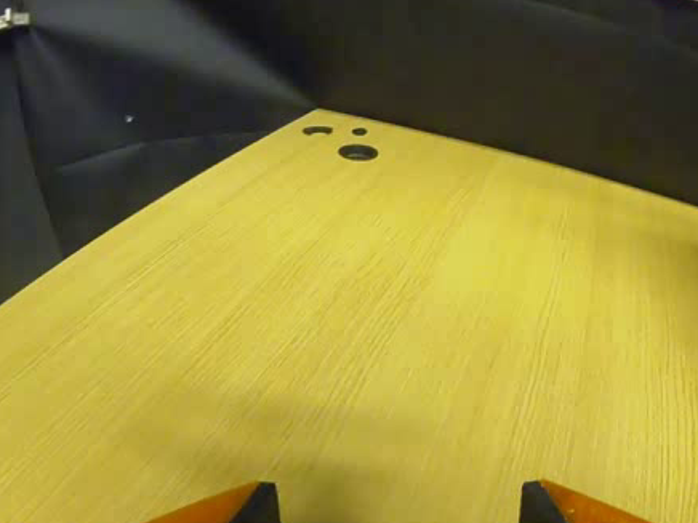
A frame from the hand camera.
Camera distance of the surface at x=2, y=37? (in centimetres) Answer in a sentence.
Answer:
It's 53.2 centimetres away.
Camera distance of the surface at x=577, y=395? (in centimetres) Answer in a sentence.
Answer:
It's 34.6 centimetres away.
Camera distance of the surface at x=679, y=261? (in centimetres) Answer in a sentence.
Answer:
It's 50.0 centimetres away.
